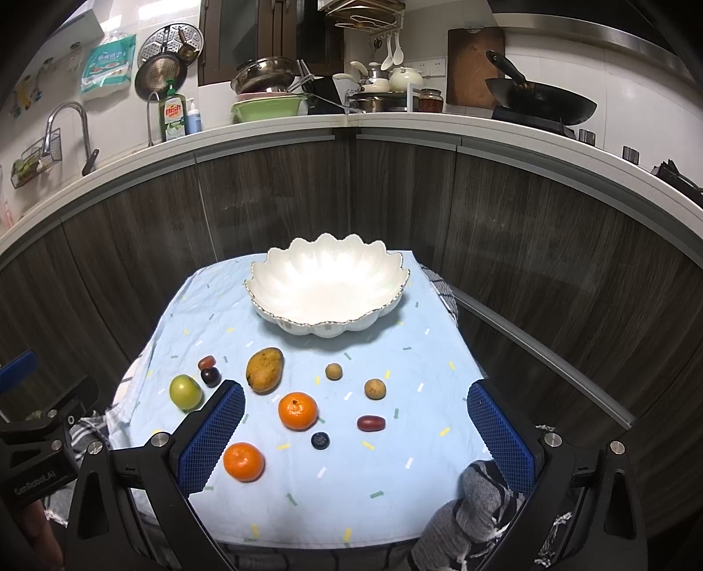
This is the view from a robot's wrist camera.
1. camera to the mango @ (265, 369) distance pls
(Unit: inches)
~13.2 inches
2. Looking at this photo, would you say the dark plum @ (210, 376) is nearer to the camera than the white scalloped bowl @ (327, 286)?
Yes
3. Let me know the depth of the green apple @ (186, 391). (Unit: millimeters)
~291 millimeters
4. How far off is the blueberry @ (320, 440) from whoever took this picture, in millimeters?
~279 millimeters
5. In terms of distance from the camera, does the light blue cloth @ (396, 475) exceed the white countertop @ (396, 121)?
No
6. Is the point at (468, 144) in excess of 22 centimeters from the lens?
Yes
